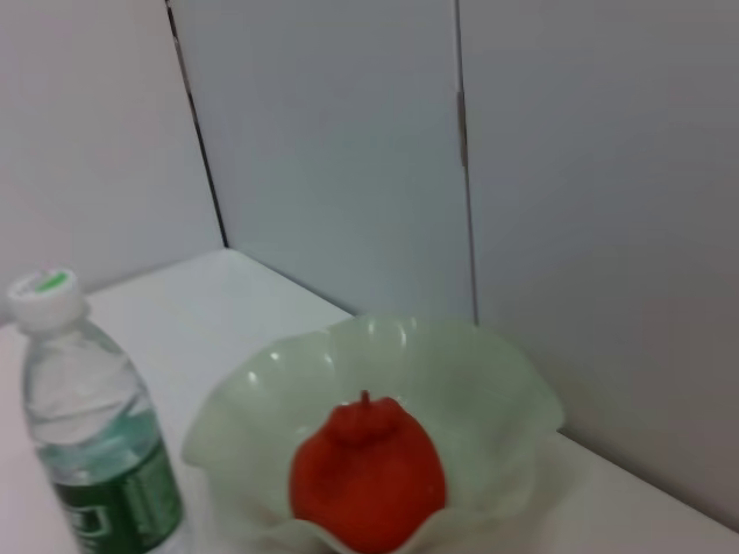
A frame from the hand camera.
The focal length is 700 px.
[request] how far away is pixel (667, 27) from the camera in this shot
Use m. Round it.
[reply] That's 0.32m.
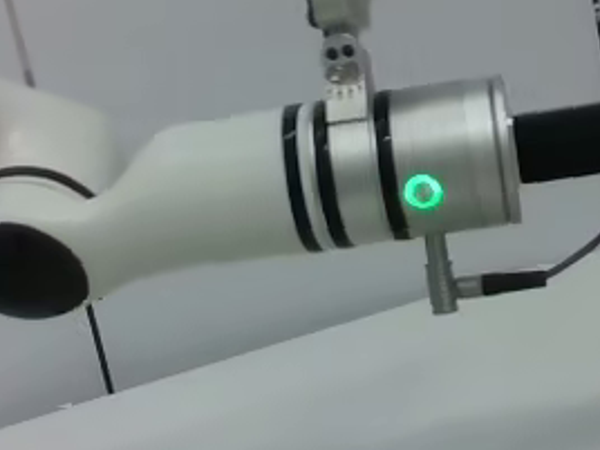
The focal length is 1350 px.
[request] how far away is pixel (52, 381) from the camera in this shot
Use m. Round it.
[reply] That's 0.92m.
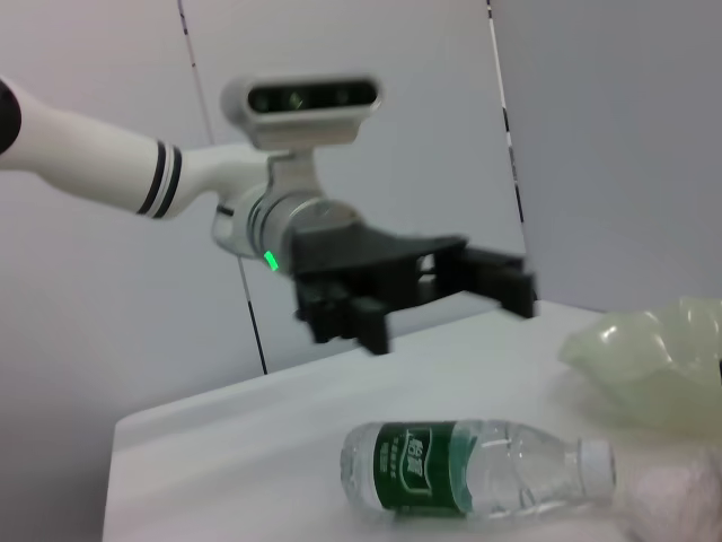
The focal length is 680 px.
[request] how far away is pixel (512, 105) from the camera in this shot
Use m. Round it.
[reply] That's 0.94m.
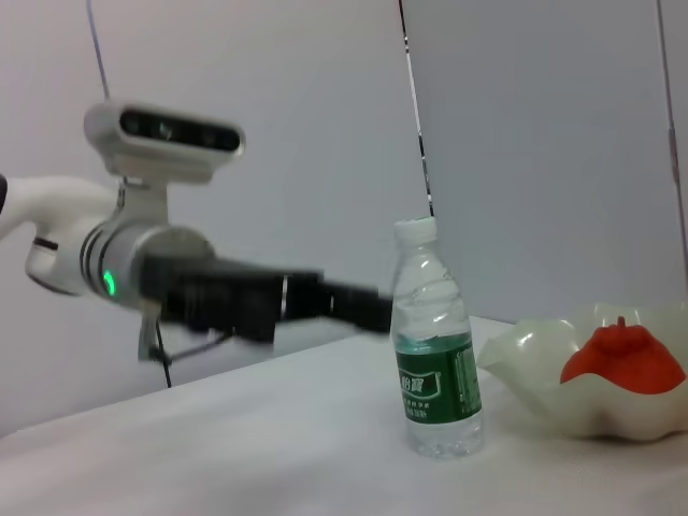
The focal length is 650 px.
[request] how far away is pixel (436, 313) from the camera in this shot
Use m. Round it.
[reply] That's 0.47m.
